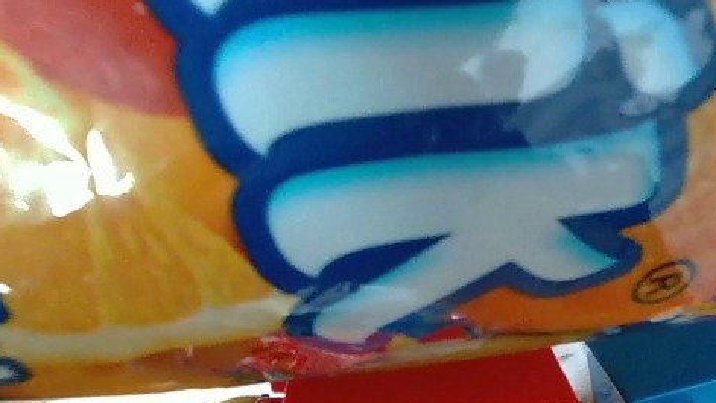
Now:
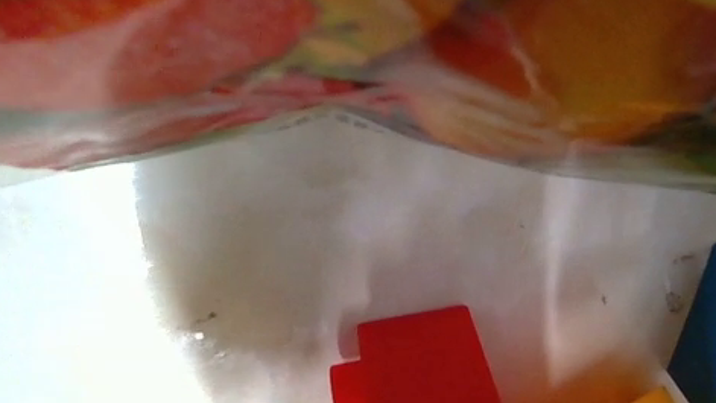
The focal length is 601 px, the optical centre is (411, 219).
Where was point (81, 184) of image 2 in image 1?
out of view
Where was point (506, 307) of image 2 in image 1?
out of view
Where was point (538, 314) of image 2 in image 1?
out of view
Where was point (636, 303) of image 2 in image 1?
out of view
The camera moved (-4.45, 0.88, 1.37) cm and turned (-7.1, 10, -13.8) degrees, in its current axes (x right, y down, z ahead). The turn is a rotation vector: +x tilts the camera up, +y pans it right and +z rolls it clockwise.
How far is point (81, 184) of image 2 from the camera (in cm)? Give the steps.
In image 1: out of view, so can't triangulate
Depth ~ 8.1 cm
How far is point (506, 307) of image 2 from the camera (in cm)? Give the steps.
In image 1: out of view, so can't triangulate
Depth ~ 10.4 cm
